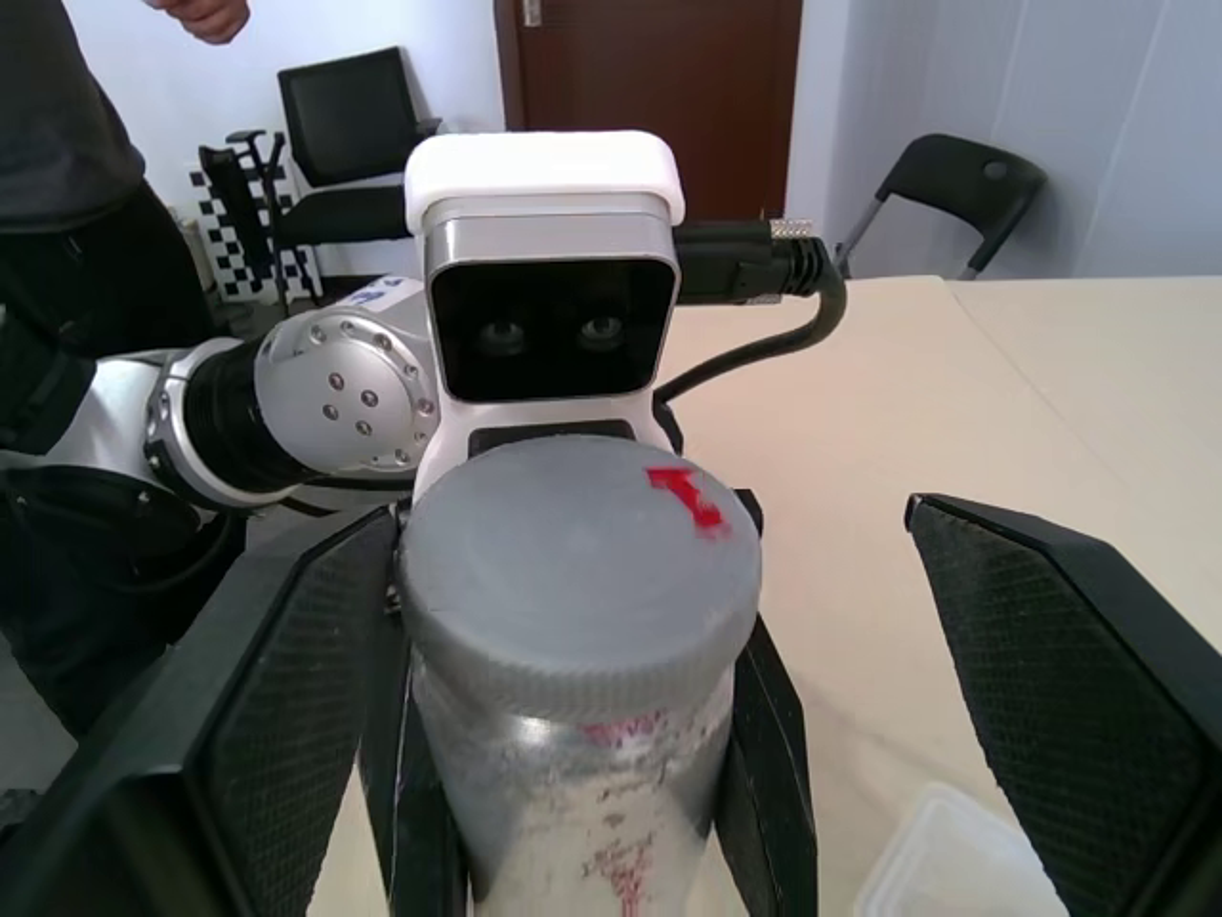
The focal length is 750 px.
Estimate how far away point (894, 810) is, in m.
0.261
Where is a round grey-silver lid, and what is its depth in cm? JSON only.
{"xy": [579, 572], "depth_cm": 8.2}
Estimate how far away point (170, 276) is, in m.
0.835
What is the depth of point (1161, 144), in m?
0.899
